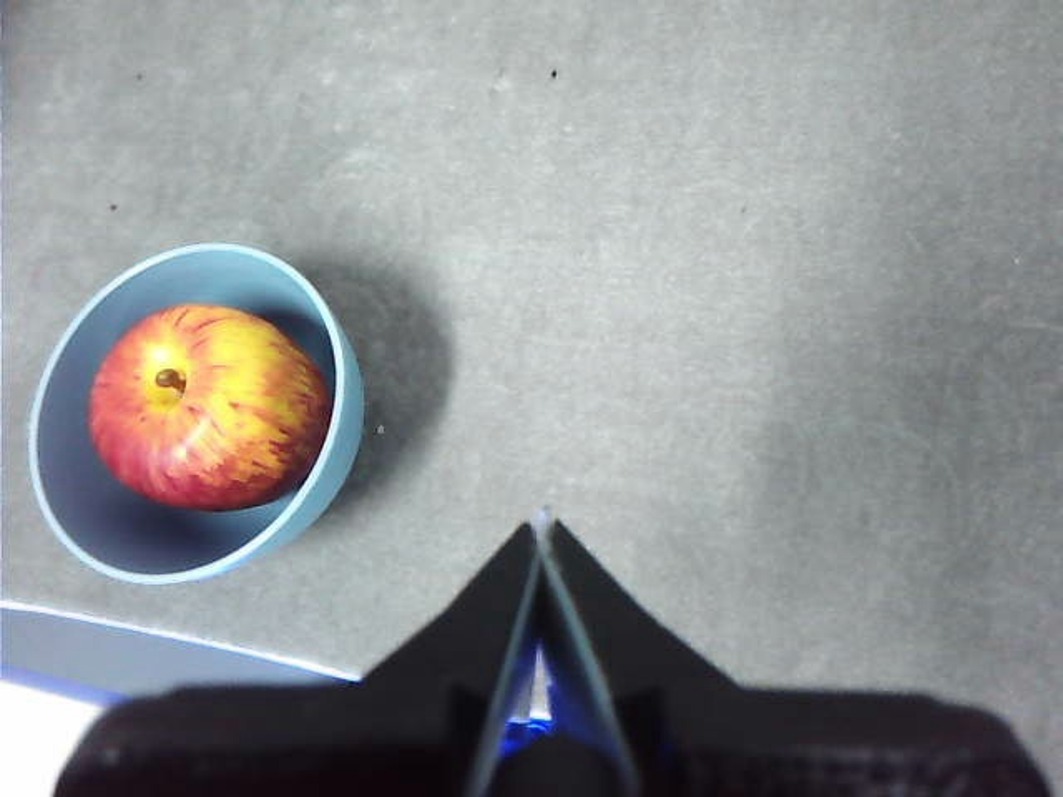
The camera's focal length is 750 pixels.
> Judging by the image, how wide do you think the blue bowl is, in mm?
around 121 mm
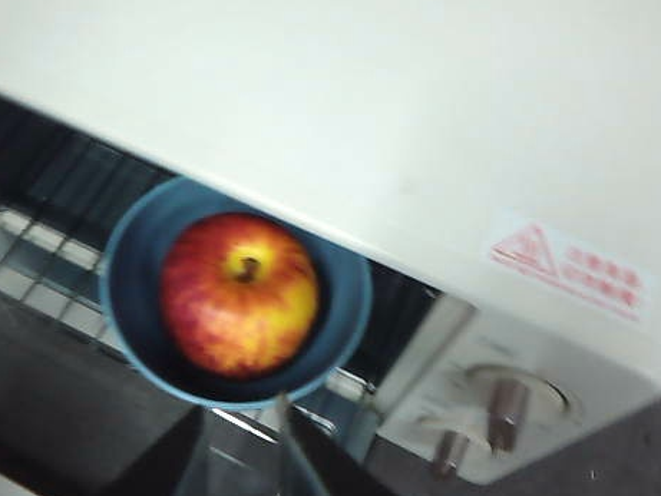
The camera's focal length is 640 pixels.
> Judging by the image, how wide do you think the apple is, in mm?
around 69 mm
